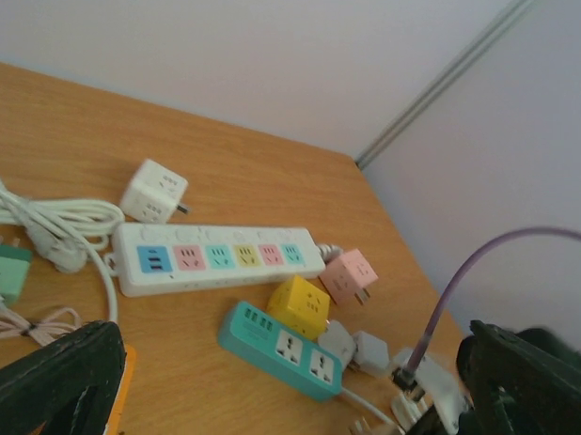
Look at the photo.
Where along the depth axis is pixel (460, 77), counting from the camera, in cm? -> Looks like 84.8 centimetres.
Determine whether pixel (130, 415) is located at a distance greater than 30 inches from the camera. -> Nope
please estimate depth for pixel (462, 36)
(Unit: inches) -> I'd estimate 30.9 inches.
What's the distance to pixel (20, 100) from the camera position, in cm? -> Around 45.5 centimetres.
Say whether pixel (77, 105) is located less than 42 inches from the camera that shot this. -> Yep
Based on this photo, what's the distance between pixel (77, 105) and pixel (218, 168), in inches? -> Just about 8.7 inches.
